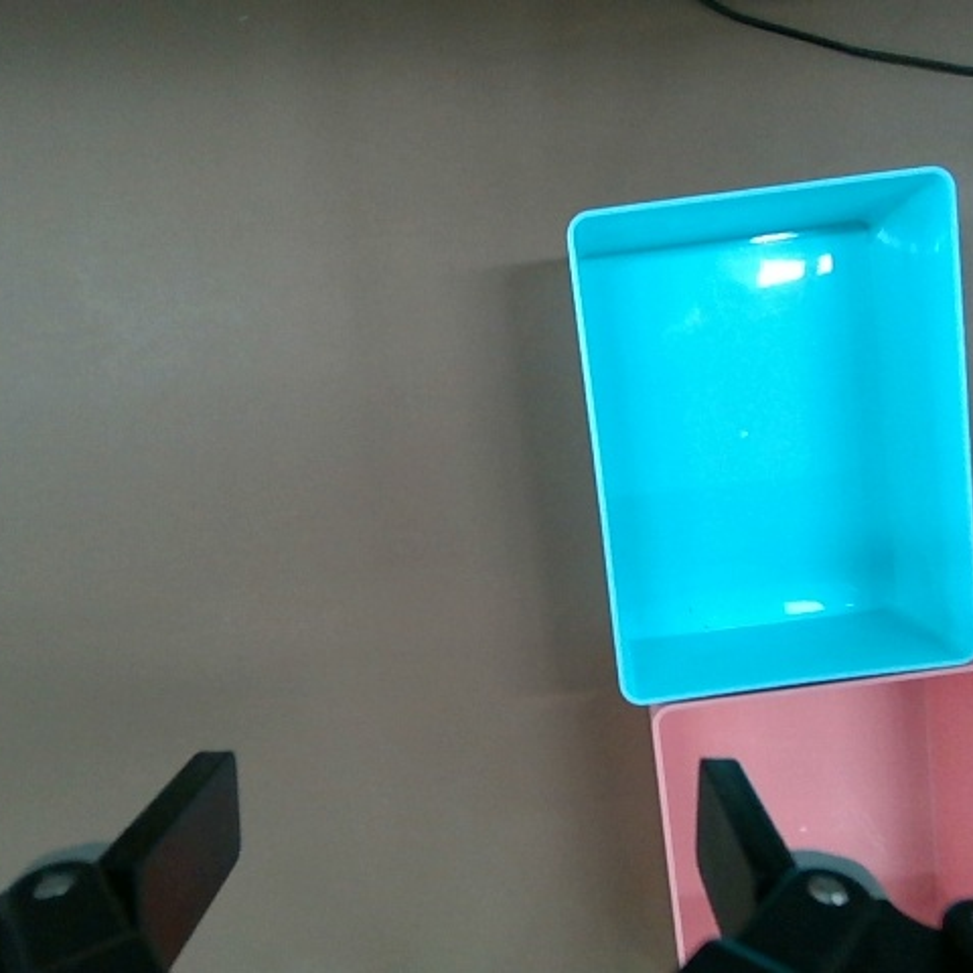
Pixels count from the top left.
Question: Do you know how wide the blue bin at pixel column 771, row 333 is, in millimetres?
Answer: 249 mm

